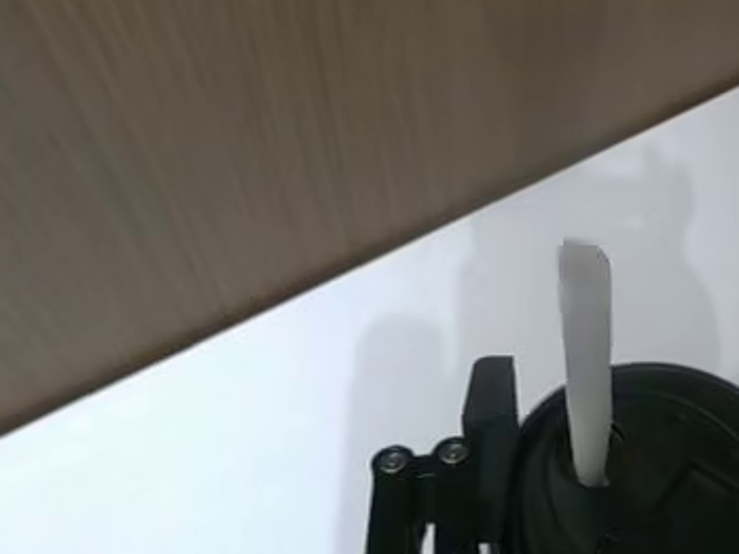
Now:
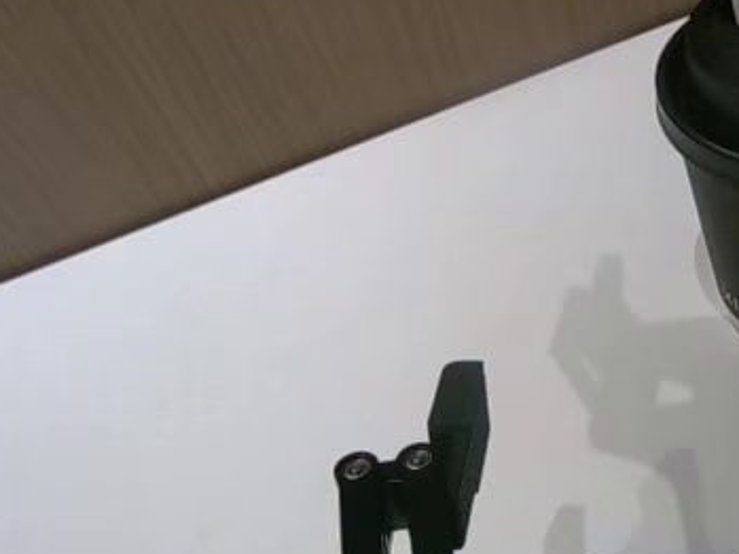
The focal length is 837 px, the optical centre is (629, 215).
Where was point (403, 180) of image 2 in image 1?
[180, 448]
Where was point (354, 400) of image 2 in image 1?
out of view
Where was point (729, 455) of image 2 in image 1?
out of view
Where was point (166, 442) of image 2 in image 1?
out of view
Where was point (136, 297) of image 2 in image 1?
out of view
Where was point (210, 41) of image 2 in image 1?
out of view
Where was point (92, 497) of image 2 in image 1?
out of view
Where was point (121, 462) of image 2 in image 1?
out of view
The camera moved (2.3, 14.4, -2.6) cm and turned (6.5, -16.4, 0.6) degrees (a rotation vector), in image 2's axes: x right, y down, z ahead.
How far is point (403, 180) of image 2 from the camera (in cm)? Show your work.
Same point in image 1: (180, 448)
Lens distortion: small
Without the rotation = (180, 448) rotated by (-6.5, 16.4, -0.6) degrees = (446, 528)
Shift in y = 528 - 180 = 348 px
Pixels from centre = 528 - 215 = 313 px
Depth = (focal length * move down - pixels from centre * move ahead) / shift = (837 * 14.4 - 313 * (-2.6)) / 348 = (12052.8 - (-813.8)) / 348 = 12866.6 / 348 = 37.0 cm
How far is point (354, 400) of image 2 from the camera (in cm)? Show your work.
Same point in image 1: out of view, so can't triangulate
Estimated depth ≈ 28.4 cm
